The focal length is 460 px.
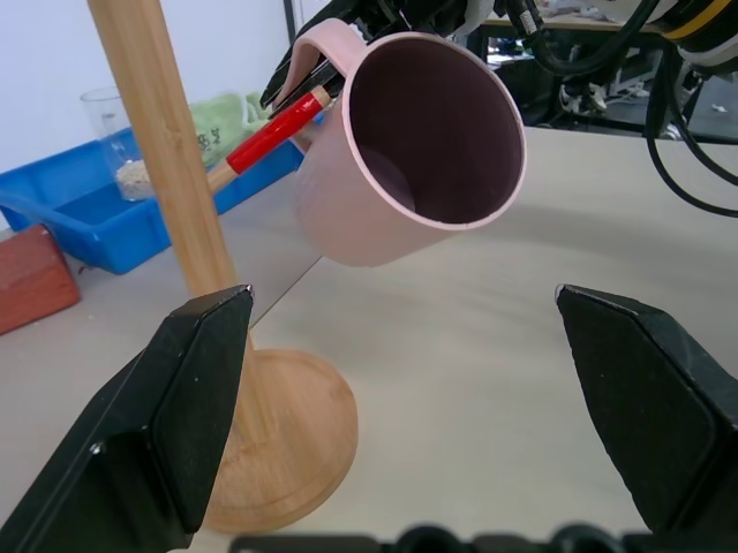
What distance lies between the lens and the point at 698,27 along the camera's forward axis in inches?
10.12

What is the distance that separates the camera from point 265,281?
42.4 centimetres

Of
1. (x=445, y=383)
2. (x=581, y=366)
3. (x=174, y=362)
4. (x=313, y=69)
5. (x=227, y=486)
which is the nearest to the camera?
(x=174, y=362)

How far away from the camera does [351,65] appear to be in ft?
0.563

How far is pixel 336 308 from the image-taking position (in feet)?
1.265

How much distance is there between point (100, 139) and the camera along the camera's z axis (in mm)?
558

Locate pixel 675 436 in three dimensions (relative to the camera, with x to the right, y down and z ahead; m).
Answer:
(0.044, 0.023, 0.065)

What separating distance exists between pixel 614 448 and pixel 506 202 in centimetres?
11.9

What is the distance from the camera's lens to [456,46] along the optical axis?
0.187m

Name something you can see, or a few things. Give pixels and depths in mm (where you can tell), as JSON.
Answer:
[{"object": "wooden mug tree", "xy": [162, 196], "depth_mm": 184}, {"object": "table", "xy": [484, 380]}]

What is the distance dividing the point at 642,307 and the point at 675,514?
3.3cm

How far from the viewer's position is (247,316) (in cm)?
10.0

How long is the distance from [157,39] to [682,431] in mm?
182

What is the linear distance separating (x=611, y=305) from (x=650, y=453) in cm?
2.6

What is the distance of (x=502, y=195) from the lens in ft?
0.629

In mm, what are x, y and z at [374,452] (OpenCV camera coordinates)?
(3, 105, 275)

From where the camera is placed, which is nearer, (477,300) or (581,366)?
(581,366)

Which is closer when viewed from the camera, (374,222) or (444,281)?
(374,222)
